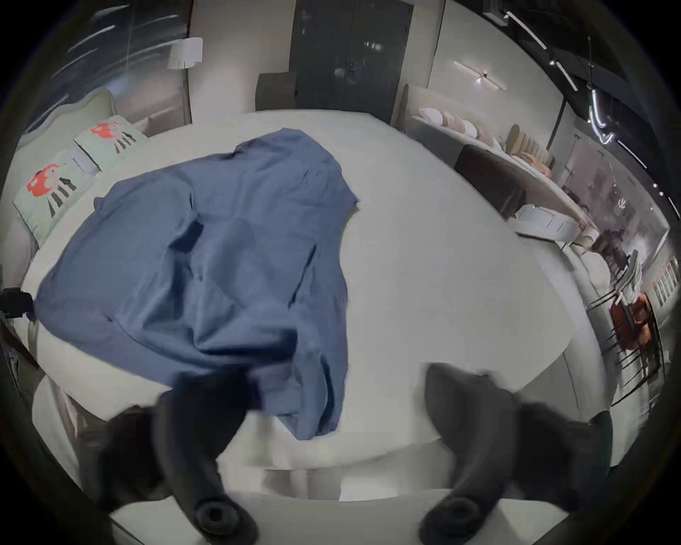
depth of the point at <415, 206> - 0.295 m
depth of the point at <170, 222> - 0.198 m
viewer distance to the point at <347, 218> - 0.247 m
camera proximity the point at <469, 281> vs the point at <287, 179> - the point at <469, 281>
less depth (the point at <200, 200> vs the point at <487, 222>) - the point at <200, 200>
